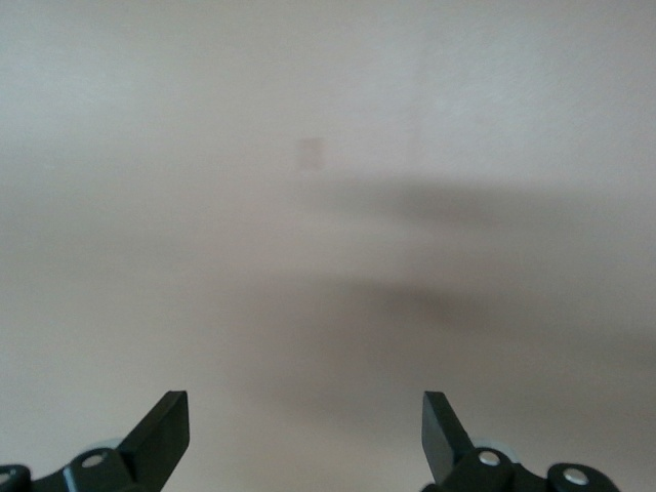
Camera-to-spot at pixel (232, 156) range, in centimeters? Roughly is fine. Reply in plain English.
I'd estimate 40 cm.

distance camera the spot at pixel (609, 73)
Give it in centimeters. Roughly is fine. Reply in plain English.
Its depth is about 29 cm.

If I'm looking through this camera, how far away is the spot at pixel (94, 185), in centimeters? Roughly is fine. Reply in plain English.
Close to 46 cm.

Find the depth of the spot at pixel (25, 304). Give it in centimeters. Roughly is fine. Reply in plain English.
The spot at pixel (25, 304) sits about 55 cm away.

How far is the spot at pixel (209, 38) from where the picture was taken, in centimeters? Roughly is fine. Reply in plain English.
It's 37 cm away.

